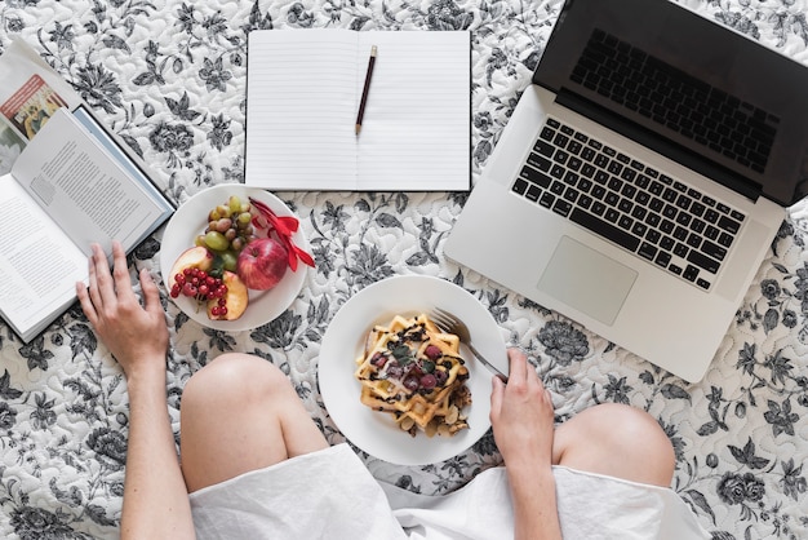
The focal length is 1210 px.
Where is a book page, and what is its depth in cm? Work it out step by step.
Pixel: (416, 111)
Edges: (413, 190), (418, 31)
Apparent size = √((418 − 413)² + (190 − 31)²) = 159 px
Real size ≈ 20.8 cm
Distance = focal length × real size ÷ apparent size = 1210 × 20.8 ÷ 159 = 158.3 cm
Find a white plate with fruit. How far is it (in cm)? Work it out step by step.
Pixel: (234, 257)
Edges: (160, 264), (307, 251)
Apparent size = √((307 − 160)² + (264 − 251)²) = 148 px
Real size ≈ 18.9 cm
Distance = focal length × real size ÷ apparent size = 1210 × 18.9 ÷ 148 = 154.5 cm
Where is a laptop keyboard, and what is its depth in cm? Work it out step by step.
Pixel: (627, 203)
Edges: (532, 154), (726, 252)
Apparent size = √((726 − 532)² + (252 − 154)²) = 217 px
Real size ≈ 27.5 cm
Distance = focal length × real size ÷ apparent size = 1210 × 27.5 ÷ 217 = 153.3 cm
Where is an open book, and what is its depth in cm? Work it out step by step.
Pixel: (331, 101)
Edges: (248, 109), (470, 111)
Apparent size = √((470 − 248)² + (111 − 109)²) = 222 px
Real size ≈ 29.1 cm
Distance = focal length × real size ÷ apparent size = 1210 × 29.1 ÷ 222 = 158.6 cm
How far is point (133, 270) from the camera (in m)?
1.592
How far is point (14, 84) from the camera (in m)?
1.598
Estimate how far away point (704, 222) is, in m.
1.512
